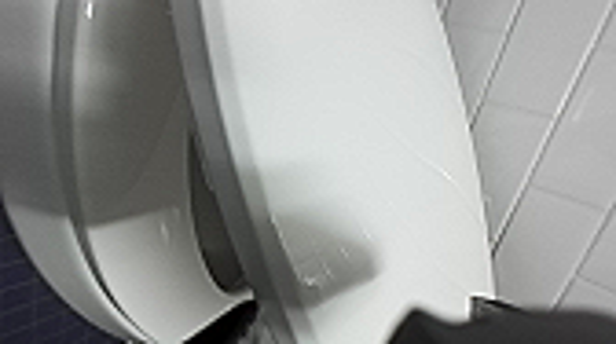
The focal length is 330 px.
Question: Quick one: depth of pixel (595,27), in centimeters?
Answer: ~33.1 centimetres

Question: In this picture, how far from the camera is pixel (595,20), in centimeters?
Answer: ~33.0 centimetres

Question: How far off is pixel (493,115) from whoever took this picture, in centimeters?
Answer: ~39.9 centimetres

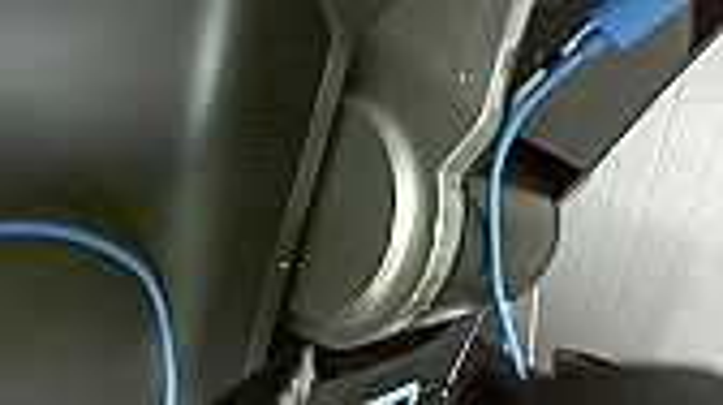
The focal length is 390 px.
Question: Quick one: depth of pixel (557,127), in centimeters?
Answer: ~16.9 centimetres

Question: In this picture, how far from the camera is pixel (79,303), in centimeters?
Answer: ~14.8 centimetres

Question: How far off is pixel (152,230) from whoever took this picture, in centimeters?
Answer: ~16.3 centimetres

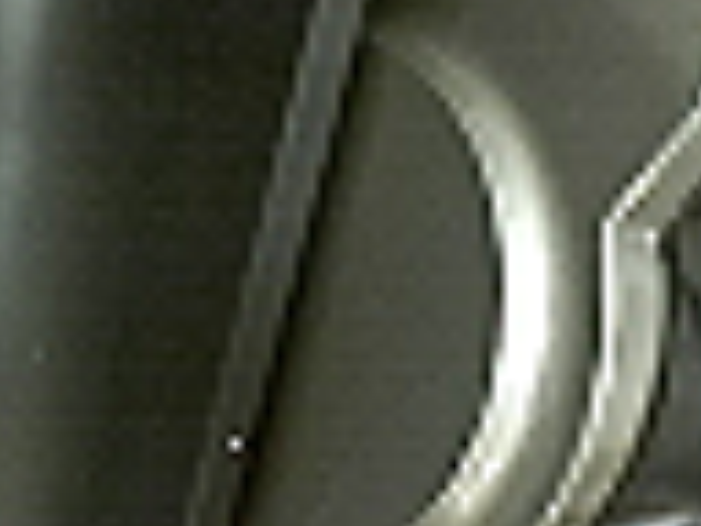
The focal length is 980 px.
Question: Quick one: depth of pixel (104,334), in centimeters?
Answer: ~18.7 centimetres

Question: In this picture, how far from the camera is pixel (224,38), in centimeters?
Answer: ~17.5 centimetres

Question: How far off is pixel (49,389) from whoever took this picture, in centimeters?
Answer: ~18.7 centimetres

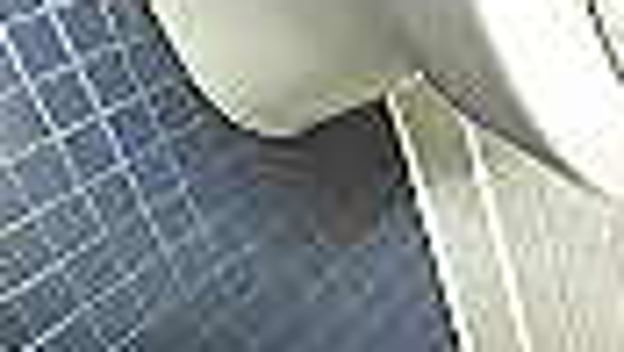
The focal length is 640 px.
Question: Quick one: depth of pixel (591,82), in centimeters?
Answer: ~40.7 centimetres

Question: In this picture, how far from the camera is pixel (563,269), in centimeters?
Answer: ~89.5 centimetres

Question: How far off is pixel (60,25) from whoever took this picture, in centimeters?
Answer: ~60.1 centimetres

